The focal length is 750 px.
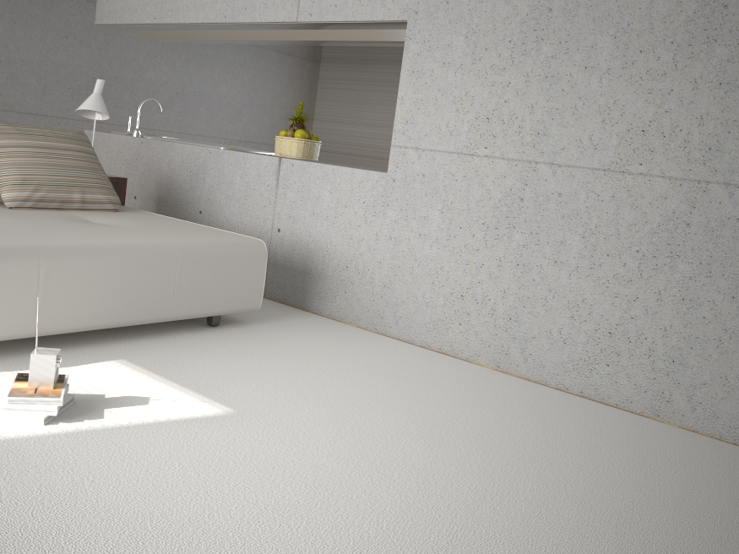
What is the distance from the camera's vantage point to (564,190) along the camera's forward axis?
3.99m

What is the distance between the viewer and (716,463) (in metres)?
3.29

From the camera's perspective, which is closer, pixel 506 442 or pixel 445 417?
pixel 506 442

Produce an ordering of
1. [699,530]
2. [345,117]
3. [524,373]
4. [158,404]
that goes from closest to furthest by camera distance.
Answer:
[699,530]
[158,404]
[524,373]
[345,117]

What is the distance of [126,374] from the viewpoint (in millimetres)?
3344

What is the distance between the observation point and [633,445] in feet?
11.0

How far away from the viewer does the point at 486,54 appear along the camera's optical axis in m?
4.22

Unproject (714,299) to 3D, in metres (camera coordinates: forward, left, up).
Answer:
(3.59, -1.62, -0.10)

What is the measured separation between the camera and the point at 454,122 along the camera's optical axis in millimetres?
4370

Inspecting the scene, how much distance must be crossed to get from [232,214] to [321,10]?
5.33 feet

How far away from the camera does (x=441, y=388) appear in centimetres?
380

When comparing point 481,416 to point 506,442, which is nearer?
point 506,442

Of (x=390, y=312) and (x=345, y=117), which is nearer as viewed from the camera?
(x=390, y=312)

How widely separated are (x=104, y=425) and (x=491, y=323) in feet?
7.50

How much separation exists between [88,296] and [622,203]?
2686 millimetres

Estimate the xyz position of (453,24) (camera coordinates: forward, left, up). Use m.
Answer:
(4.34, -0.50, 1.49)

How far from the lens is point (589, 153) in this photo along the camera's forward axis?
3.90 meters

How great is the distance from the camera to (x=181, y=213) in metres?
5.91

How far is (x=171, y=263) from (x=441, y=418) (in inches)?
63.9

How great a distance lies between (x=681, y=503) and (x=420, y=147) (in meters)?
2.49

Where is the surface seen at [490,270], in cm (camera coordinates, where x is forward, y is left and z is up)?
(429, -69, 4)

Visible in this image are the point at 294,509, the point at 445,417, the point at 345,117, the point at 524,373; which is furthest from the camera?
the point at 345,117

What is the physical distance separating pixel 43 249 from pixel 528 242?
2.48 meters
